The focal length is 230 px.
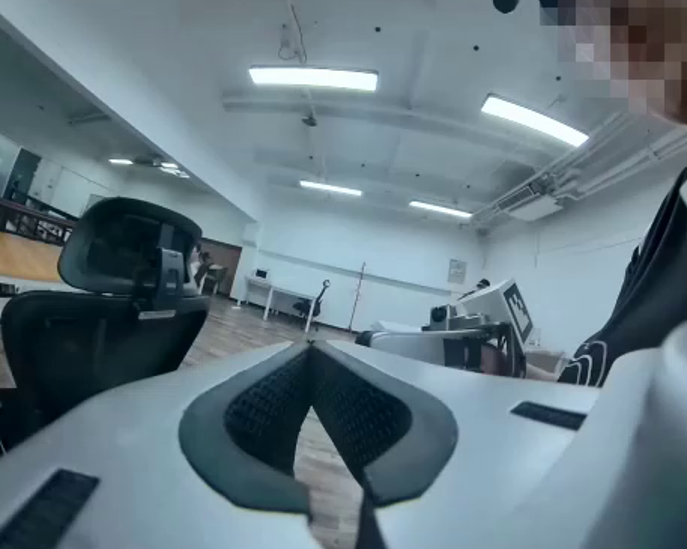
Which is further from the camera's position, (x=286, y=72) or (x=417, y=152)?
(x=417, y=152)

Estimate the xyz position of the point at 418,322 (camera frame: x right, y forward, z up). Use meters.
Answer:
(1.833, 5.619, -1.192)

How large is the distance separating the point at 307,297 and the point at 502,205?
170.44 inches

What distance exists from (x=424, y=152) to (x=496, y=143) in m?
1.171

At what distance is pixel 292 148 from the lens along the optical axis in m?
3.872

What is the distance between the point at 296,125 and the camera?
10.502 feet

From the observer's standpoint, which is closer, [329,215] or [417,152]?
[417,152]

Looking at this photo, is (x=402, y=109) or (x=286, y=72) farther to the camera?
(x=402, y=109)

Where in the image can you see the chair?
(99, 330)

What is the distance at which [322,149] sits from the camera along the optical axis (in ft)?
12.444

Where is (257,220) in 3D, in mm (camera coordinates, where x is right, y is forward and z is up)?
(-2104, 5196, 1309)

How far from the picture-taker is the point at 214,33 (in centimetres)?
149.3

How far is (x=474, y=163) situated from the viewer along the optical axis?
137.46 inches

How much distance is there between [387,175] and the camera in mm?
4356

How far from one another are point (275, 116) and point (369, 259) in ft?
12.225

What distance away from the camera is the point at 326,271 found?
544.3cm

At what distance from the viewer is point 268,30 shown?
5.137ft

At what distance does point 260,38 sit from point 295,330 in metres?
4.926
